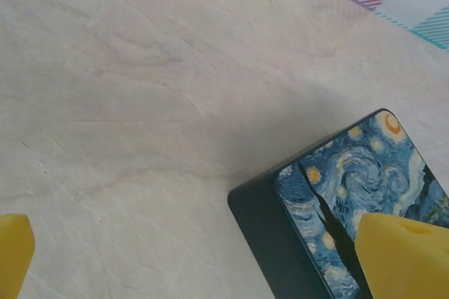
Question: Does the swirling night sky appear on the left or right relative to the tool tip?
Answer: Right

Question: how far do the fingers have to go forward to get to the swirling night sky
Answer: 15.2 centimeters

